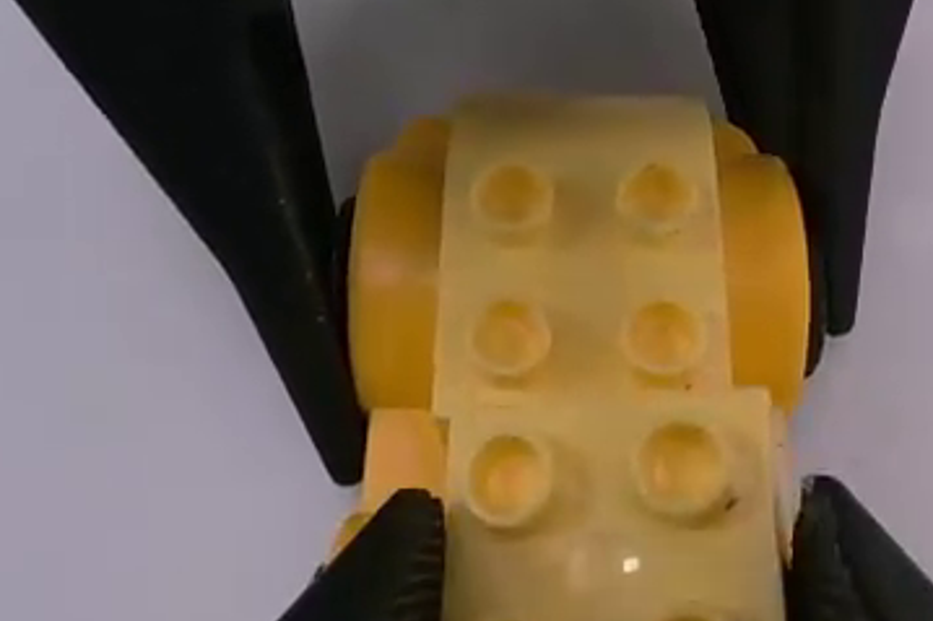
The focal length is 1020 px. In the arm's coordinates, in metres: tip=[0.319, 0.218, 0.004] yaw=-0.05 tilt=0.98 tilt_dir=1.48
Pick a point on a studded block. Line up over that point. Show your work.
Studded block: at (625, 575)
Spot straight below the gripper: (616, 541)
Gap right in the image ≈ 0.000 m
Gap up in the image ≈ -0.004 m
Image right, in the arm's axes = (cos(yaw), sin(yaw)) = (cos(-0.05), sin(-0.05)) = (0.999, -0.050)
Image up, in the arm's axes = (-sin(yaw), cos(yaw)) = (0.050, 0.999)
Move = gap right × image right + gap up × image up = 0.000 × (0.999, -0.050) + (-0.004) × (0.050, 0.999) = (0.000, -0.004) m
New position = tip + move = (0.319, 0.218) + (0.000, -0.004) = (0.319, 0.214) m
Length of the move = √(0.000² + (-0.004)²) = 0.004 m
Already lined up (within 0.02 m)? 0.004 < 0.02, so yes
